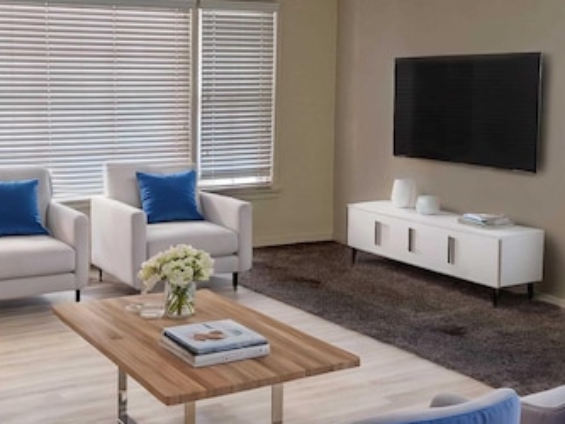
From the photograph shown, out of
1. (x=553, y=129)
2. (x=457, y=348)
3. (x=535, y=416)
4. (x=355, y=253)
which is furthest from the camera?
(x=355, y=253)

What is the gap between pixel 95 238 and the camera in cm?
592

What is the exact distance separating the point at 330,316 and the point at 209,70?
2644mm

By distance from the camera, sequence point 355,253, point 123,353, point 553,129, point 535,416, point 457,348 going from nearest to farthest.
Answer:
point 535,416 < point 123,353 < point 457,348 < point 553,129 < point 355,253

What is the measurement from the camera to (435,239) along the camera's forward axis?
235 inches

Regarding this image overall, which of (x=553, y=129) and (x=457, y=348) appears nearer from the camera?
(x=457, y=348)

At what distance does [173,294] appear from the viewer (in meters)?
3.58

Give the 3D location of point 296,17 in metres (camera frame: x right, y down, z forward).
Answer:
(0.11, -1.71, 7.24)

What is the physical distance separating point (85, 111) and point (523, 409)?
186 inches

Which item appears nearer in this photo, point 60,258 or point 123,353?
point 123,353

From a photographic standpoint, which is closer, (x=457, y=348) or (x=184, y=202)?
(x=457, y=348)

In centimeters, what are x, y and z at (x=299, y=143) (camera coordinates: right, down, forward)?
(15, -62, 745)

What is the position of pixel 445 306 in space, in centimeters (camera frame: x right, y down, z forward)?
(105, 61, 552)

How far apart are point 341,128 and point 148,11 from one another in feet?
6.81

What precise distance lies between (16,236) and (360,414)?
2.69 meters

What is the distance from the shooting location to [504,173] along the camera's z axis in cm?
602

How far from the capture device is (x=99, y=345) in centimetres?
323

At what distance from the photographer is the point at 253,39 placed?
7069mm

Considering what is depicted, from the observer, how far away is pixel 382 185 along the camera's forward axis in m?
7.13

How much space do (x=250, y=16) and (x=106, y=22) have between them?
1.32m

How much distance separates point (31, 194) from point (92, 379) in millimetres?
1829

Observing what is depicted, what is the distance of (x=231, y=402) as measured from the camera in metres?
3.81

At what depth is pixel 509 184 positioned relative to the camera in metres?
6.00
